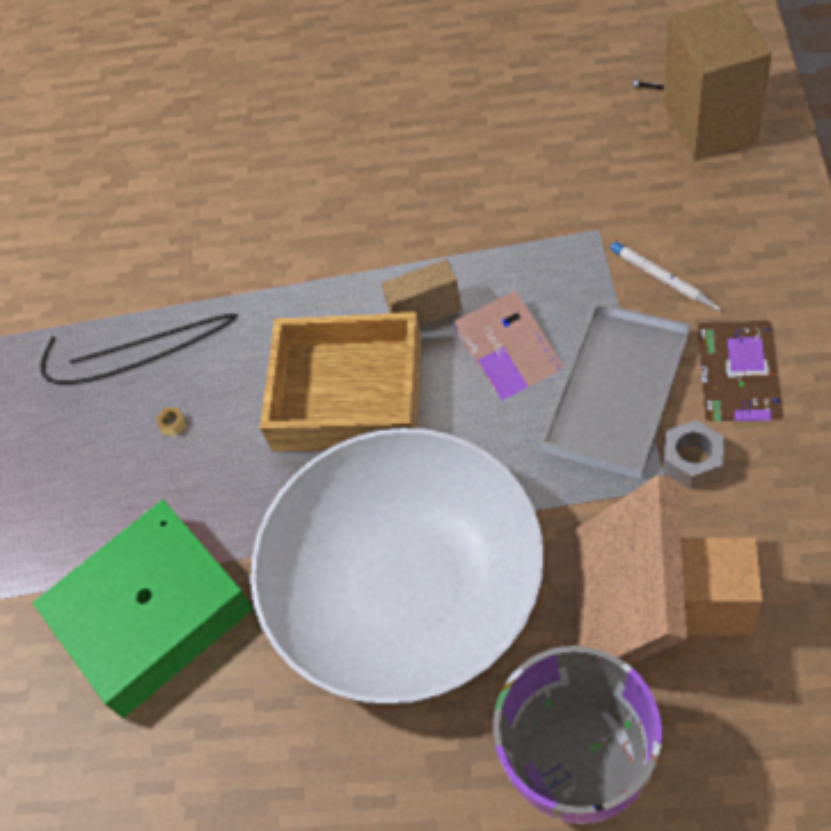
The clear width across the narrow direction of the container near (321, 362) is 3.4 inches.
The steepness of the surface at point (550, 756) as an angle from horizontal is 0 deg.
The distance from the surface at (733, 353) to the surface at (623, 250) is 4.8 inches.
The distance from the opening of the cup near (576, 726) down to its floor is 2.7 inches.
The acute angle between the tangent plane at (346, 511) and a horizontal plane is 33 deg.
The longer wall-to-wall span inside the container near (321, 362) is 3.9 inches.
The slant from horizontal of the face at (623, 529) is 57 deg.
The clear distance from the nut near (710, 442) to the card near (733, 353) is 0.6 inches.
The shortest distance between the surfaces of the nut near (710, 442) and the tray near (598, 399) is 0.3 inches.
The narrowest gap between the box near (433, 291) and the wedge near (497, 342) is 0.7 inches.
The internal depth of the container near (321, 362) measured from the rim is 1.2 inches.
